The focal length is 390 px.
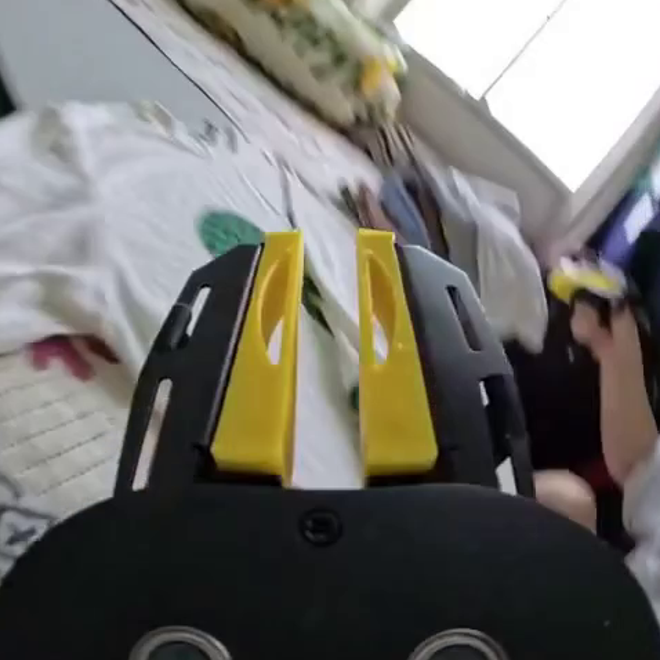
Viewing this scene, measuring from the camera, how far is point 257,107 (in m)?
0.958

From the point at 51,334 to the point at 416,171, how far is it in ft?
2.633

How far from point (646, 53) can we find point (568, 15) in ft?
1.760

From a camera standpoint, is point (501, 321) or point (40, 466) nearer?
point (40, 466)

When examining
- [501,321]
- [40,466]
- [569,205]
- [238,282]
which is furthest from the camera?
[569,205]

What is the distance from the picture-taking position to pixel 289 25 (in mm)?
1284

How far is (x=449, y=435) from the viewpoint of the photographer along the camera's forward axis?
0.071 m

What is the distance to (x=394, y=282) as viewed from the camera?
0.325 feet

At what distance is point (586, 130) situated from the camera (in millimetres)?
1690

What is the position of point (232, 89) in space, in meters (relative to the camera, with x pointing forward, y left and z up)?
(0.922, 0.284, 0.663)

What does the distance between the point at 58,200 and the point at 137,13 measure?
42.59 inches

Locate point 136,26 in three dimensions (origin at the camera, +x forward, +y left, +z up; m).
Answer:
(0.735, 0.538, 0.769)

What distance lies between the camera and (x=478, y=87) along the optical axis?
1.841 metres

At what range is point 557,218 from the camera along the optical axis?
5.590 ft

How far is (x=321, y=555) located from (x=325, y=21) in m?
1.820

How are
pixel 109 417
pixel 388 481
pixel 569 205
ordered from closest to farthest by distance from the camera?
pixel 388 481
pixel 109 417
pixel 569 205

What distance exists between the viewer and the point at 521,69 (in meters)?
1.711

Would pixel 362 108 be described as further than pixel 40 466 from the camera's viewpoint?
Yes

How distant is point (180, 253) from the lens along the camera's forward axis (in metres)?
0.350

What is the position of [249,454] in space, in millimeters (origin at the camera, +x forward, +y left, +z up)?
(70, 14, -23)

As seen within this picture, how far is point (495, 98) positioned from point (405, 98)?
56.2 centimetres

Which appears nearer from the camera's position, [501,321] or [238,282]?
[238,282]

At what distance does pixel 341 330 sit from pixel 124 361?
240 mm
